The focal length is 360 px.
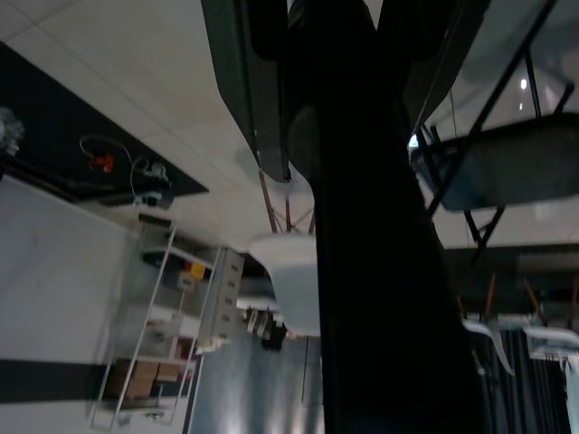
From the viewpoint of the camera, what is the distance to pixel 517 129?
0.832 m

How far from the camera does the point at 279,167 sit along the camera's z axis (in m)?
0.089

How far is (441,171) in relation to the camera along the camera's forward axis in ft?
3.078

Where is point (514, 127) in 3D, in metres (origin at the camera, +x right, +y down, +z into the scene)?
(0.529, -0.223, 0.838)

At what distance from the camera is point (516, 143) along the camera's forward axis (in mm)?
832

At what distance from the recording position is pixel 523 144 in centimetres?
82.9

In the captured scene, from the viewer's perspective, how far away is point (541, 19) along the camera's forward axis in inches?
33.25

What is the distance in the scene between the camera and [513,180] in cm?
90.6

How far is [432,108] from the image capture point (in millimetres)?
78

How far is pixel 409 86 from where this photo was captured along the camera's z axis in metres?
0.067
